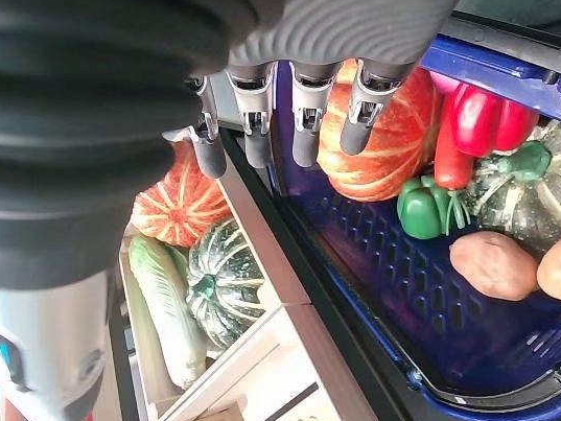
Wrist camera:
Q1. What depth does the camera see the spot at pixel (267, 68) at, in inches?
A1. Its depth is about 5.3 in.

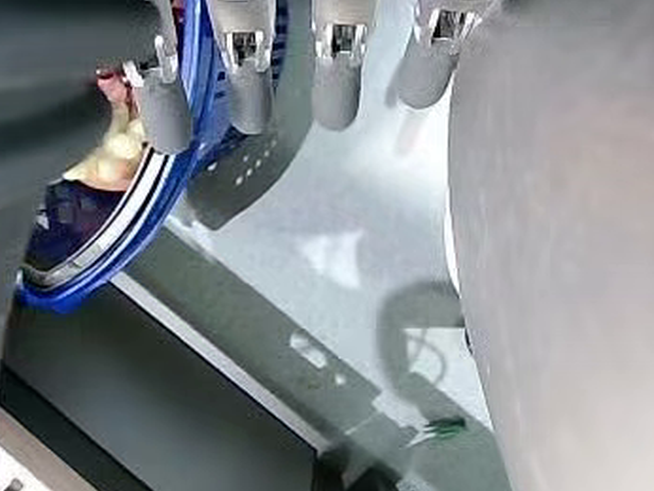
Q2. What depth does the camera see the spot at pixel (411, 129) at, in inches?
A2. Its depth is about 27.9 in.

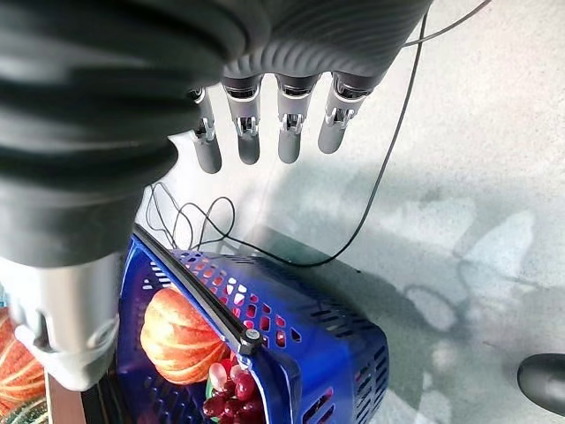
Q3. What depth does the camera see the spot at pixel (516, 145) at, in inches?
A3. Its depth is about 16.6 in.

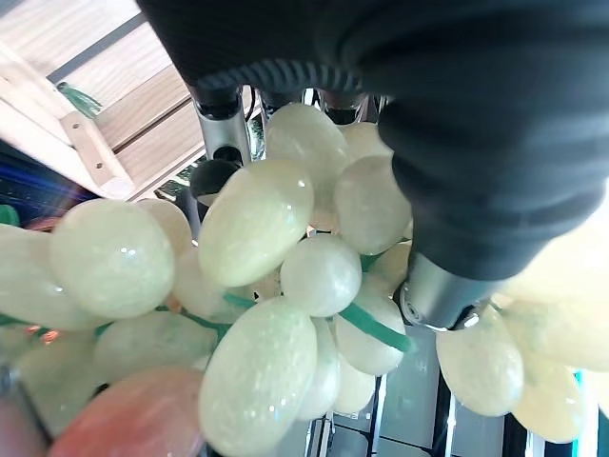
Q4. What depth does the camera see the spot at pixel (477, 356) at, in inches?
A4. Its depth is about 3.8 in.

